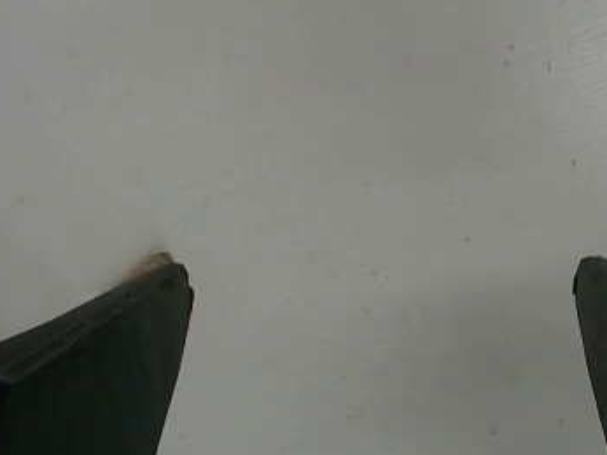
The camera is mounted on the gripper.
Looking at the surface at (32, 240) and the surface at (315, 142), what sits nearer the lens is the surface at (315, 142).
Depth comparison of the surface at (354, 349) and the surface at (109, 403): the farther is the surface at (354, 349).
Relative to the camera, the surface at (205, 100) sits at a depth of 0.38m.
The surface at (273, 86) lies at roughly 0.36m from the camera.
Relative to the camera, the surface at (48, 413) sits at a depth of 0.10m.
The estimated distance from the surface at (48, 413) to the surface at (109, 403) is 0.02m.
